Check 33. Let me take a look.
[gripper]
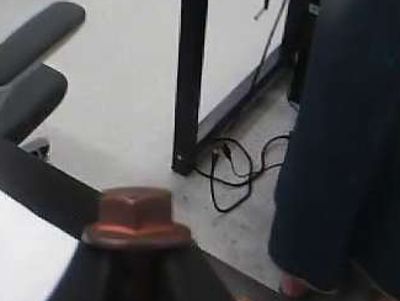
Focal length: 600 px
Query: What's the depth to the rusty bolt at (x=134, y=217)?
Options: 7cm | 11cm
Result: 11cm
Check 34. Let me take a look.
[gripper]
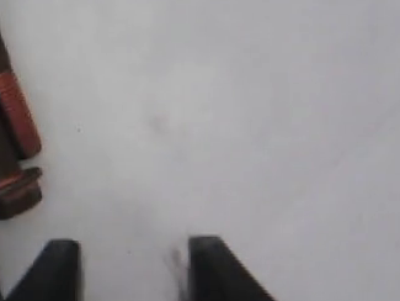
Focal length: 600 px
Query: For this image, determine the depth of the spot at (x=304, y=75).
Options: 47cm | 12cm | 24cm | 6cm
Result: 24cm
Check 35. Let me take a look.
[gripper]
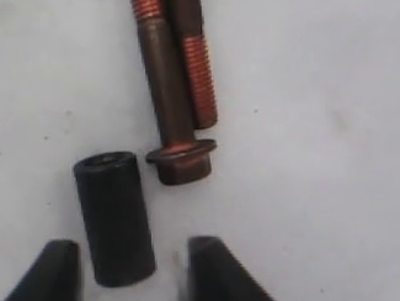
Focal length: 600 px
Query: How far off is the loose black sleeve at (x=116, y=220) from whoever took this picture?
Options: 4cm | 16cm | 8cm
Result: 16cm
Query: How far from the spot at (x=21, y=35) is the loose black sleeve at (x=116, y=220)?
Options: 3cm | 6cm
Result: 6cm
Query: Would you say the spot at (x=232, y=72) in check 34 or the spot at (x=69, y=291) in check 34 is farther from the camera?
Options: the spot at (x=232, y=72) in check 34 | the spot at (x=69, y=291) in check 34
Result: the spot at (x=232, y=72) in check 34
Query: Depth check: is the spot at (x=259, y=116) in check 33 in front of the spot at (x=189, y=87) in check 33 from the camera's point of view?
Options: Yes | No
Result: No
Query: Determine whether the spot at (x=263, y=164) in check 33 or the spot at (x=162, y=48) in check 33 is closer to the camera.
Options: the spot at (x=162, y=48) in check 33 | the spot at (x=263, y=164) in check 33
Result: the spot at (x=263, y=164) in check 33
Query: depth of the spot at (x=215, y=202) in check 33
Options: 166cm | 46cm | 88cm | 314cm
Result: 166cm
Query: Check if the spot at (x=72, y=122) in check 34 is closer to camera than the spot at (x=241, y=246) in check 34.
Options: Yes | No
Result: Yes
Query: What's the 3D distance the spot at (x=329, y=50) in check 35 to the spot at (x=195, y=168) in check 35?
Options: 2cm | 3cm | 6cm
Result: 6cm
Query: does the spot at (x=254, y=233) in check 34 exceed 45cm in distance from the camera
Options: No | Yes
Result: No
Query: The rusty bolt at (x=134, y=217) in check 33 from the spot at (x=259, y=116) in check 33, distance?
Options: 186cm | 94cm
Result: 186cm
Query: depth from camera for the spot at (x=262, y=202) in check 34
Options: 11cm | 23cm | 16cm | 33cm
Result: 23cm
